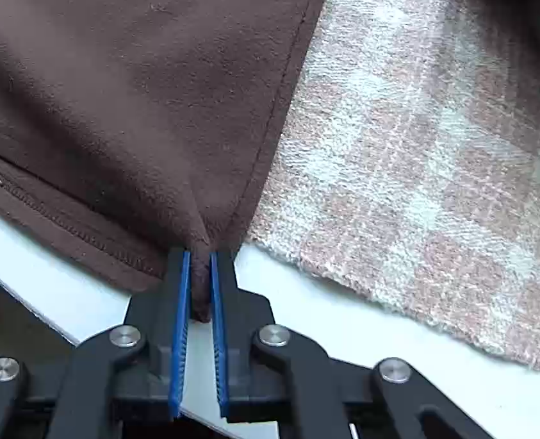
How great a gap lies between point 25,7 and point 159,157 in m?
0.114

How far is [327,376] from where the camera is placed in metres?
0.070

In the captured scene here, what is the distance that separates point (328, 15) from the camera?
0.130m

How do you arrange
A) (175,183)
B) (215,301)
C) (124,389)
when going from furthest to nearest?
(175,183) → (215,301) → (124,389)

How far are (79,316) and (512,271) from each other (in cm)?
14.2

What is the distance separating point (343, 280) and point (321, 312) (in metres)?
0.011

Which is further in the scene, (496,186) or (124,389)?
(496,186)

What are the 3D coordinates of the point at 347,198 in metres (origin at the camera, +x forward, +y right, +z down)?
(0.118, 0.024, -0.006)

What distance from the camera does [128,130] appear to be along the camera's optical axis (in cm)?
12.1

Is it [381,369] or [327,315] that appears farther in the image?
[327,315]

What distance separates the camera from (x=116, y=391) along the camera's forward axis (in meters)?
0.065

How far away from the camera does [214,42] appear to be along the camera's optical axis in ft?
0.415

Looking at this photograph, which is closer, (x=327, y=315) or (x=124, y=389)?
(x=124, y=389)

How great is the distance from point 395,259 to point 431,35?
82mm

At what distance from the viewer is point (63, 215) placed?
12.5 cm

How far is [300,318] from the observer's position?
0.365ft

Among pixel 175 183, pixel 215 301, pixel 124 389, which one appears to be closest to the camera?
pixel 124 389

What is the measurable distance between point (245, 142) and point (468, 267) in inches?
3.21

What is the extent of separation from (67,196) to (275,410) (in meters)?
0.102

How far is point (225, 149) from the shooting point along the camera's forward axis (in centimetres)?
12.1

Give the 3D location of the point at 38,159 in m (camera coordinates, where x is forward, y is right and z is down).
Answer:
(0.129, -0.087, -0.021)

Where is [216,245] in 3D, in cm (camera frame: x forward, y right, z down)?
(11.6, -1.5, 0.8)

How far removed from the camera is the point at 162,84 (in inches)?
5.00
